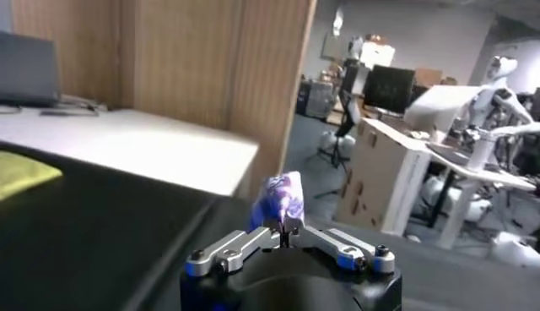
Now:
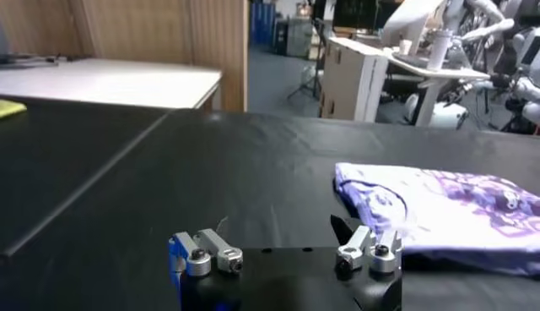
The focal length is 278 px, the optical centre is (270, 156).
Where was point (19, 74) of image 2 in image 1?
[60, 123]
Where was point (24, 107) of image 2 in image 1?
[60, 173]
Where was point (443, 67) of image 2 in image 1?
[484, 168]
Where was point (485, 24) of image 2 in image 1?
[509, 120]
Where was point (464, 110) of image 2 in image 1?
[489, 203]
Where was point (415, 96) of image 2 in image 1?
[437, 180]
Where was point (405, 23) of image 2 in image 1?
[434, 110]
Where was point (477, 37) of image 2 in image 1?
[505, 134]
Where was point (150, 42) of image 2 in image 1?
[190, 101]
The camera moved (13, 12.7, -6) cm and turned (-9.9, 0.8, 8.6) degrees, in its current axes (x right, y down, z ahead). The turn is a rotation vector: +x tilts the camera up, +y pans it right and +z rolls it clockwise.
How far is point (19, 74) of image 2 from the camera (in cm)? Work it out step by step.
In image 1: (60, 123)
Lens distortion: small
Corrected for the turn = (60, 123) rotated by (9.9, -0.8, -8.6) degrees = (42, 106)
Disparity in y = 106 − 74 = 32 px
Pixels from centre = 106 − 156 = -50 px
Depth = (focal length × move down − pixels from centre × move ahead) / disparity = (278 × 12.7 − (-50) × (-6)) / 32 = (3530.6 − 300) / 32 = 3230.6 / 32 = 101.0 cm
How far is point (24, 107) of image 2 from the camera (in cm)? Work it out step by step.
In image 1: (60, 173)
Lens distortion: small
Corrected for the turn = (60, 173) rotated by (9.9, -0.8, -8.6) degrees = (56, 157)
Disparity in y = 157 − 107 = 50 px
Pixels from centre = 157 − 156 = 1 px
Depth = (focal length × move down − pixels from centre × move ahead) / disparity = (278 × 12.7 − 1 × (-6)) / 50 = (3530.6 − (-6)) / 50 = 3536.6 / 50 = 70.7 cm
